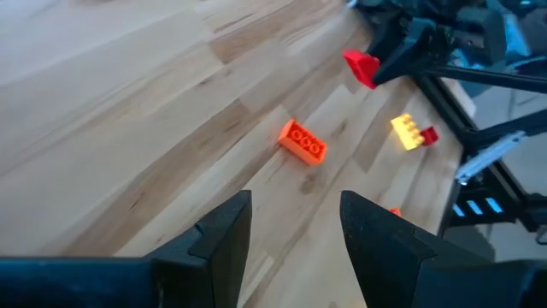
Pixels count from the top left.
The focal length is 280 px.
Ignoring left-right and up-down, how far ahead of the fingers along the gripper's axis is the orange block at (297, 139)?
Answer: ~25.9 centimeters.
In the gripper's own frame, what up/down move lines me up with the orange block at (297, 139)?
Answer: Down by 5.0 centimeters.
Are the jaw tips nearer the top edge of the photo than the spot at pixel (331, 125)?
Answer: No.
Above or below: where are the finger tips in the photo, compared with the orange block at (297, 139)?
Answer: Below.
